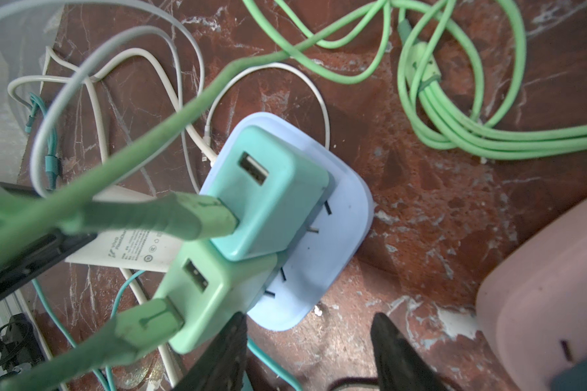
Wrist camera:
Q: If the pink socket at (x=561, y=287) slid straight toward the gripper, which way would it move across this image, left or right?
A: left
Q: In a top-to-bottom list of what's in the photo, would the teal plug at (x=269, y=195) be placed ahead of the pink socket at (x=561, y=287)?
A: yes
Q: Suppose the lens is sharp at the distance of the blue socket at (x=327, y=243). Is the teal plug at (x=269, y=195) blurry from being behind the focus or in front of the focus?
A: in front of the focus
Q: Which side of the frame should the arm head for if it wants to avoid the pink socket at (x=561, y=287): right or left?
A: left
